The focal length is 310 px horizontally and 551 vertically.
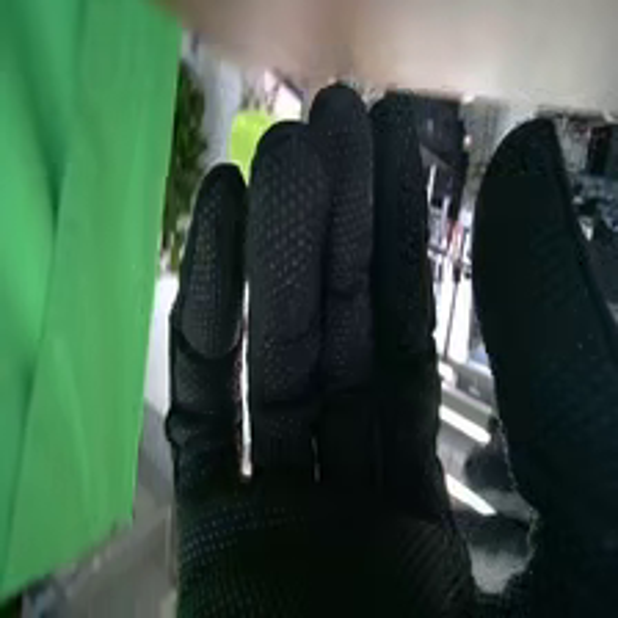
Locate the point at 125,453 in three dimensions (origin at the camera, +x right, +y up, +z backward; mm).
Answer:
(-783, -347, -1299)

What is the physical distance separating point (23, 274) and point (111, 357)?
33.6cm

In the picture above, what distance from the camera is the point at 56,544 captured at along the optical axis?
1110 mm

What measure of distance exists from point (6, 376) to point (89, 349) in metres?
0.232

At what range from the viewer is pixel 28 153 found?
0.900 m

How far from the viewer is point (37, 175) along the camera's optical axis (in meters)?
0.924

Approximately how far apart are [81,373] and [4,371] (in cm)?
21.6

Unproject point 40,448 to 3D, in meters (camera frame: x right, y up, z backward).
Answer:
(-0.898, -0.263, -1.020)

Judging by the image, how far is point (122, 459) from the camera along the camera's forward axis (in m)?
1.292

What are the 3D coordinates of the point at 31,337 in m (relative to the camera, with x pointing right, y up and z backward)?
(-0.873, -0.054, -0.962)

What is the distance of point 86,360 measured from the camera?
112.1 centimetres

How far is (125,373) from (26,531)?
400 mm

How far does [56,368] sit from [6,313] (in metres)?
0.176

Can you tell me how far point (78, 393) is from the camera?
1110 millimetres

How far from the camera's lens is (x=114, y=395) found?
1.230m

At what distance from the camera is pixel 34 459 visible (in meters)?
1.010

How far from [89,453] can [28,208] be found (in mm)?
540

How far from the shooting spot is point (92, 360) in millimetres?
1139
